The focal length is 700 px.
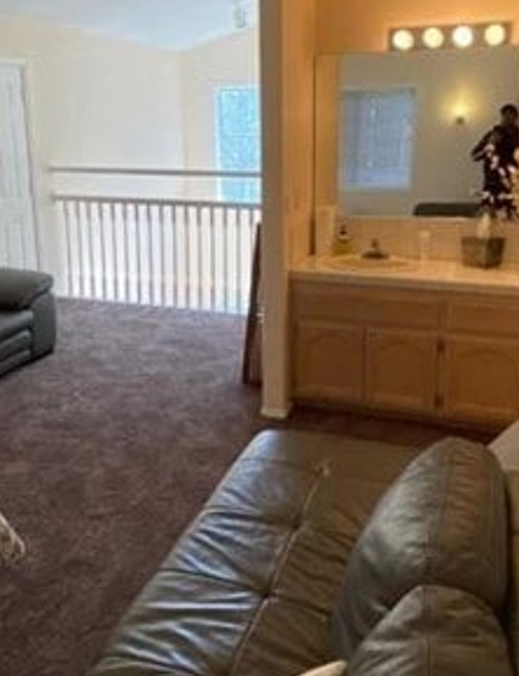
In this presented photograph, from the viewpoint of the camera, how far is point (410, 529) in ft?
4.51

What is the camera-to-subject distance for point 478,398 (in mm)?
3346

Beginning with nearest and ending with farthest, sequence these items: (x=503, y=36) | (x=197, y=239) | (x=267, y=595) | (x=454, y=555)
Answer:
(x=454, y=555) < (x=267, y=595) < (x=503, y=36) < (x=197, y=239)

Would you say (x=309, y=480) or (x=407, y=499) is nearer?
(x=407, y=499)

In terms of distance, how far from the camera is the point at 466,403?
337 cm

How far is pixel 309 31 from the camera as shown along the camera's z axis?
139 inches

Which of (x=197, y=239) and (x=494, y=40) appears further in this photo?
(x=197, y=239)

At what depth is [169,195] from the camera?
8037 millimetres

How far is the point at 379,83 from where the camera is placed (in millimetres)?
3525

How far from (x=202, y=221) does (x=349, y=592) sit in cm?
436

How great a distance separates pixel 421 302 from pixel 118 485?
1.60 metres

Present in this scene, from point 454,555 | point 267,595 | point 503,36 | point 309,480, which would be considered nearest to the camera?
point 454,555

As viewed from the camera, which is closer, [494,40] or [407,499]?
[407,499]

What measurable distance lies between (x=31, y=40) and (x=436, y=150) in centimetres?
385

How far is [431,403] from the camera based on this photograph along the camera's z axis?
11.3ft

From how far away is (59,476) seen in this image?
3.19 m

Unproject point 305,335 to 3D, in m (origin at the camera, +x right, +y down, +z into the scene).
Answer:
(0.23, -0.04, 3.54)

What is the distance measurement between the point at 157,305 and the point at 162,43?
3.53 metres

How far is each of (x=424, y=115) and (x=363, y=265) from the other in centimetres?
84

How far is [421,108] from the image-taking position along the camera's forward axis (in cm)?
350

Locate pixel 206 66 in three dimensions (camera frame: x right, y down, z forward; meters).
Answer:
(-0.66, -3.39, 8.29)

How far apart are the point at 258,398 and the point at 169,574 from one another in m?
2.17

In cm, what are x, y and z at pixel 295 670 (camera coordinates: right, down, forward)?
(7, 66, 152)
